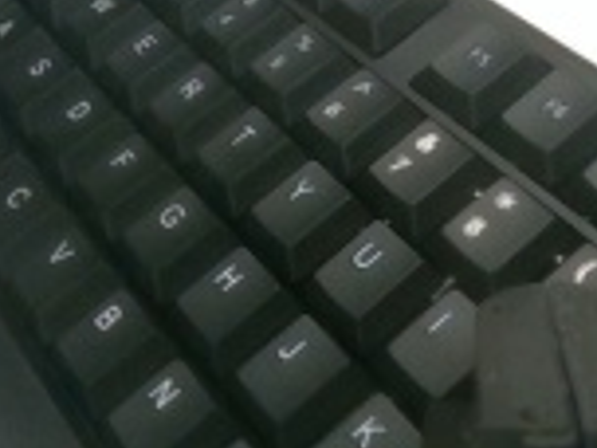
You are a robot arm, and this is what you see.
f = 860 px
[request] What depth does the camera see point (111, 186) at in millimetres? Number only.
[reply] 166
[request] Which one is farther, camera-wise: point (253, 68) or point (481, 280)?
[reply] point (253, 68)
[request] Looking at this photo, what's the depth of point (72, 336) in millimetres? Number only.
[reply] 149
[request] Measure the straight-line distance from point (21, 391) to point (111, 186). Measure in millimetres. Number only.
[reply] 40
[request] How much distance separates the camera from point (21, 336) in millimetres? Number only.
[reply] 158
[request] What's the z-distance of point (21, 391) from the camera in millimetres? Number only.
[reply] 148
